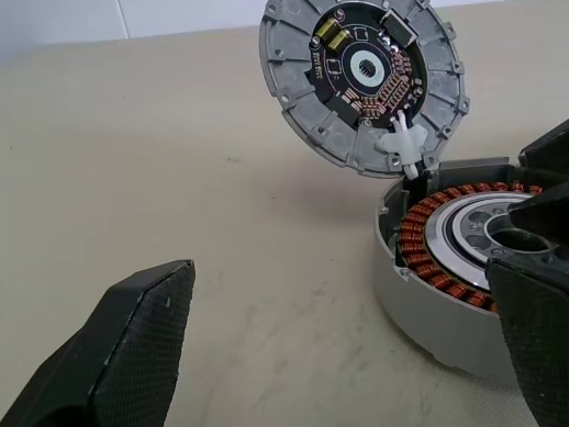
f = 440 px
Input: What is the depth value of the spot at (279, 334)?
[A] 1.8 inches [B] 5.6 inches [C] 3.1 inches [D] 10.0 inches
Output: B
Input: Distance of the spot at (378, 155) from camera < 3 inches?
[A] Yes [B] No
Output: B
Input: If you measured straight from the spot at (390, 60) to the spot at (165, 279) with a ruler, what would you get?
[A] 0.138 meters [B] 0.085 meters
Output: A
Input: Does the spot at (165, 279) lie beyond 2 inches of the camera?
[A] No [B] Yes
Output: B
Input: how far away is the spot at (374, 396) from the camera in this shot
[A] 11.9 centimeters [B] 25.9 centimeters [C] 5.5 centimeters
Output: A
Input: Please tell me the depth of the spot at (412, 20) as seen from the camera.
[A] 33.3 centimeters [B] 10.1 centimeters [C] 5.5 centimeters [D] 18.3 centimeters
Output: D
